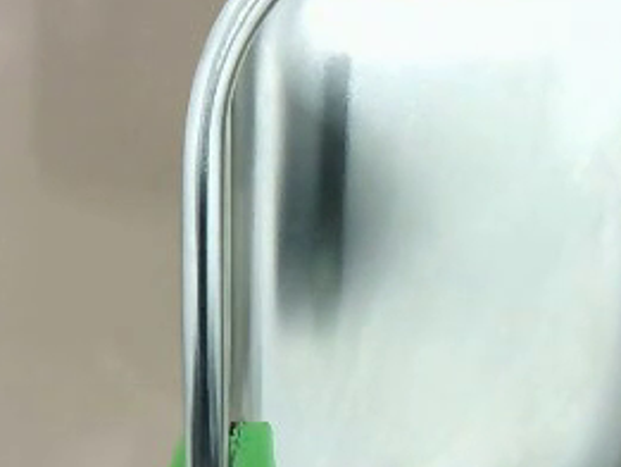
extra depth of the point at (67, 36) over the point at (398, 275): 4.0 inches.
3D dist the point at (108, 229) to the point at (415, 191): 6.6 inches.
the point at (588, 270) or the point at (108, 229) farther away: The point at (108, 229).
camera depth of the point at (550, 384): 9.3 inches.
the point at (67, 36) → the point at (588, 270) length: 8.2 inches.
